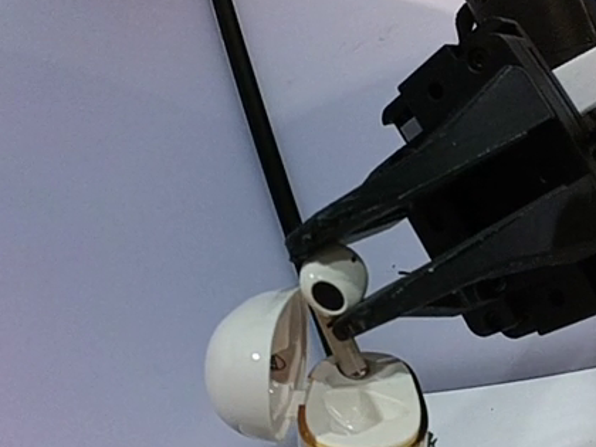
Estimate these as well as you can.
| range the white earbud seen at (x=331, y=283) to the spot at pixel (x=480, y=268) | 1.4 inches |
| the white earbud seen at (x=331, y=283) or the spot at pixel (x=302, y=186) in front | The white earbud seen at (x=331, y=283) |
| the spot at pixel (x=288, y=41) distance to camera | 33.6 inches |
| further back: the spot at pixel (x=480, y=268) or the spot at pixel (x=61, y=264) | The spot at pixel (x=61, y=264) |
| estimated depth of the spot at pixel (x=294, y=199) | 36.3 inches |
